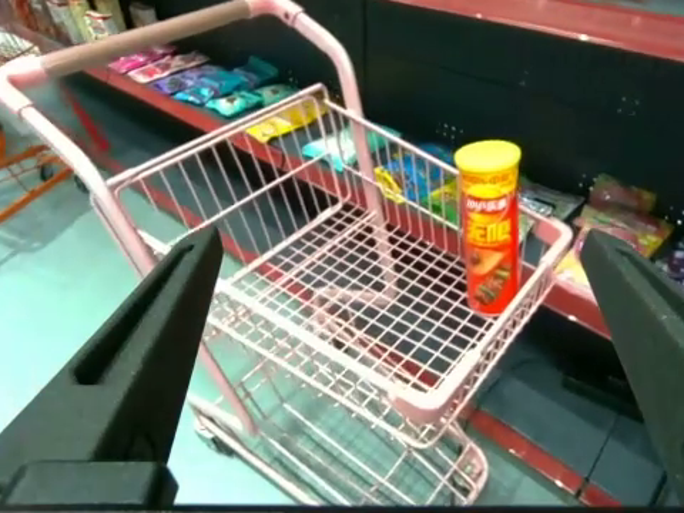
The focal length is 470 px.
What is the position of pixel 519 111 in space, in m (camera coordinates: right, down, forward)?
(0.370, -0.300, 0.946)

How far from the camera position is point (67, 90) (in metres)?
2.414

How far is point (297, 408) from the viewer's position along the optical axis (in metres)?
1.142

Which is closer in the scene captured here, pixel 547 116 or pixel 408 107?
pixel 547 116

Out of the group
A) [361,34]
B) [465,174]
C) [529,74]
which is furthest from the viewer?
[361,34]

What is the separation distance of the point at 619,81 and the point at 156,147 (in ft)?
5.865

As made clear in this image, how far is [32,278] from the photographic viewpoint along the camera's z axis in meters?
1.617

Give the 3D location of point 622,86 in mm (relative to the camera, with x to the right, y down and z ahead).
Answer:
(495, -301, 792)

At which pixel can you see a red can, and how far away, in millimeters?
(488, 221), 507 millimeters

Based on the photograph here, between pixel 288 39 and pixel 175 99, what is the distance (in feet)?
1.169

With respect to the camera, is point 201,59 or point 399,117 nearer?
point 399,117

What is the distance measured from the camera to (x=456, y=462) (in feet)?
3.077

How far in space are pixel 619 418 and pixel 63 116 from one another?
8.343ft

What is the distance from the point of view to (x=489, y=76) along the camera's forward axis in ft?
3.123

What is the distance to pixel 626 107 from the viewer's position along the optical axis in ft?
2.635

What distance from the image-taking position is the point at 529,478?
0.984 m

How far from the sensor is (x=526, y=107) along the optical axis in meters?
0.931

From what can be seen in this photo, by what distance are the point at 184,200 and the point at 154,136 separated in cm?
60.4
